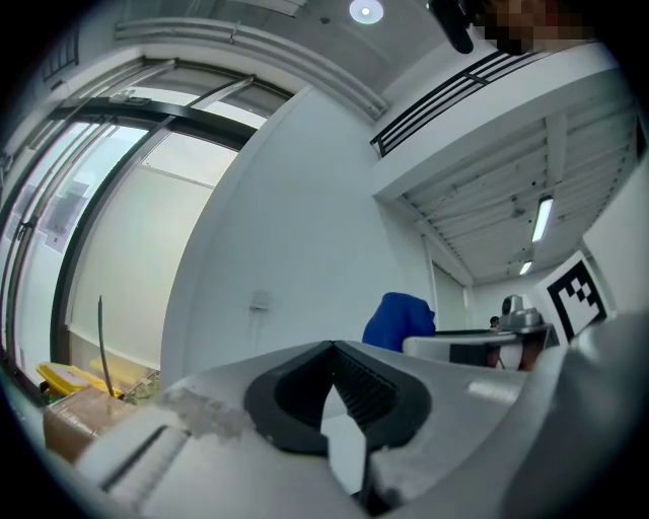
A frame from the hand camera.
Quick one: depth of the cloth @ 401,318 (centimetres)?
13.4 centimetres

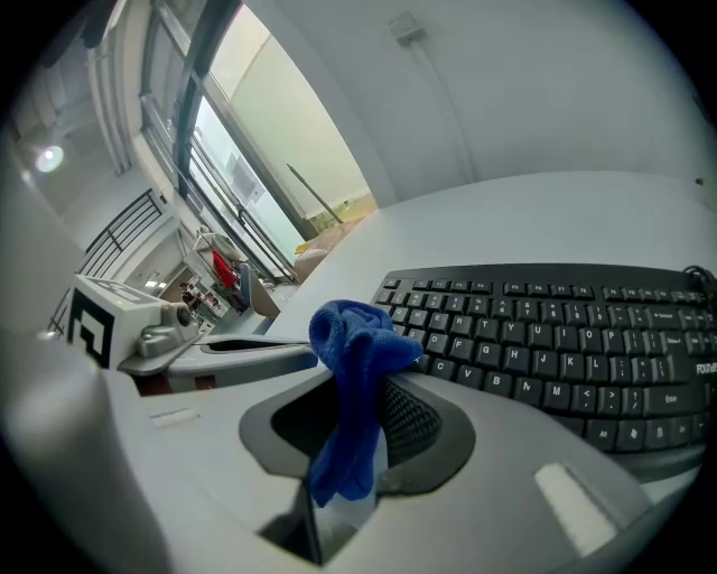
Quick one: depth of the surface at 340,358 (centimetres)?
9.2 centimetres

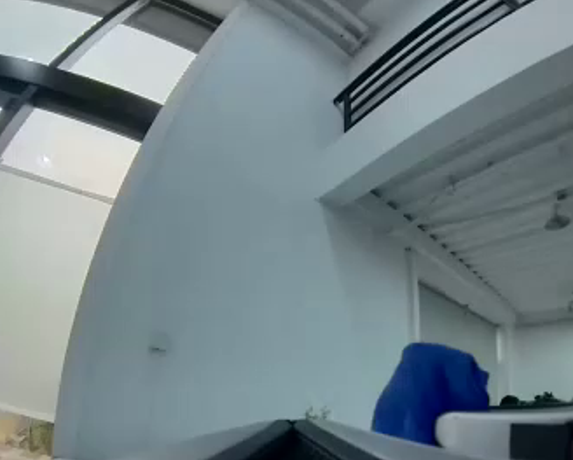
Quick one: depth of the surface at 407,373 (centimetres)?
13.6 centimetres

